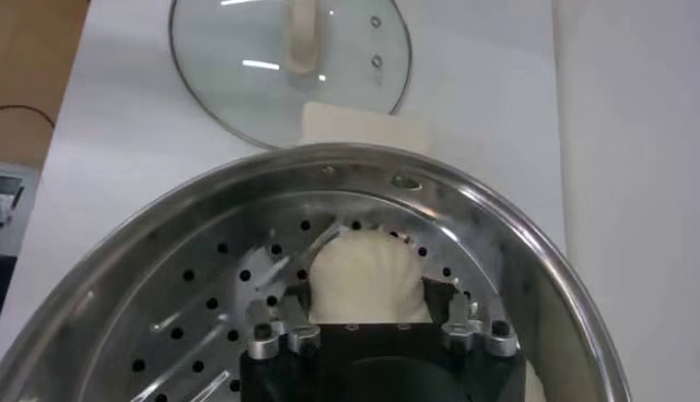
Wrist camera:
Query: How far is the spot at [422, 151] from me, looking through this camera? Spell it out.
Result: Twenty-one centimetres.
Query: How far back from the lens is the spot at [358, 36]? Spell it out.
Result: Forty-five centimetres.
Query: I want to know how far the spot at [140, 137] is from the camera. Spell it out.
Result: Thirty-seven centimetres.
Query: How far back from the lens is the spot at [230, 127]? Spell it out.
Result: Thirty-nine centimetres.
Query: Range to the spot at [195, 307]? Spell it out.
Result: Twenty-two centimetres.
